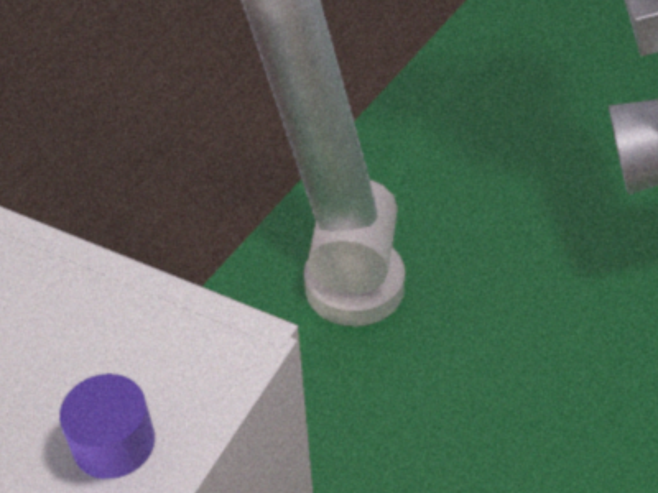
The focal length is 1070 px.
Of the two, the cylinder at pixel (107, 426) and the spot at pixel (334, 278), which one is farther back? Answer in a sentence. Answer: I think the spot at pixel (334, 278).
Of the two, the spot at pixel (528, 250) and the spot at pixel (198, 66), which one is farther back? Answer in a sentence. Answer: I think the spot at pixel (198, 66).
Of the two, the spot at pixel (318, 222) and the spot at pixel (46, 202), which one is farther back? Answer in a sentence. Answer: I think the spot at pixel (46, 202).
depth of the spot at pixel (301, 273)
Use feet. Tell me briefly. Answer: About 4.1ft from the camera.
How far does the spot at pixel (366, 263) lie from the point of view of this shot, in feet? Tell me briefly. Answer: Roughly 3.7ft from the viewpoint.
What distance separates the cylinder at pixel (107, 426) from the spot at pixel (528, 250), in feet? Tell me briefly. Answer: Straight line: 3.0ft.
